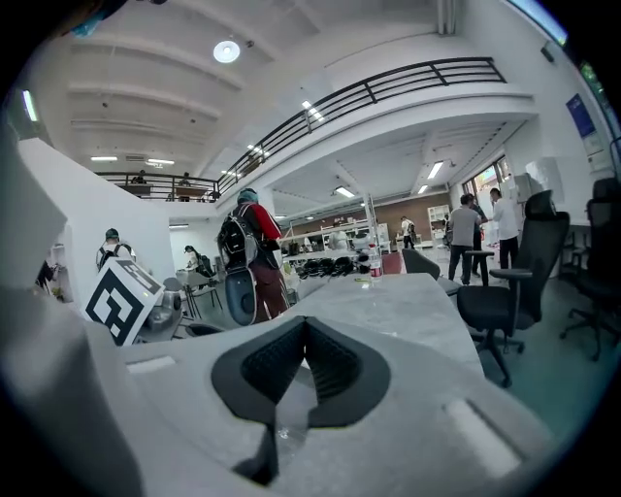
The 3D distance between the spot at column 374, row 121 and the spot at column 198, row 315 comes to 4.39 m.
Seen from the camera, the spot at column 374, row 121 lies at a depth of 1.64 m.
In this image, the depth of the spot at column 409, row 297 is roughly 0.52 m.
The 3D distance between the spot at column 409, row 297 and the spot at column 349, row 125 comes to 2.39 m.
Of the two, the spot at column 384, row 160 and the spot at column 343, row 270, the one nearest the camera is the spot at column 343, row 270.
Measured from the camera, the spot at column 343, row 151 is 2.14 m away.
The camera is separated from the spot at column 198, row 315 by 2.23 m.
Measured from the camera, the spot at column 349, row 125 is 1.80 m away.
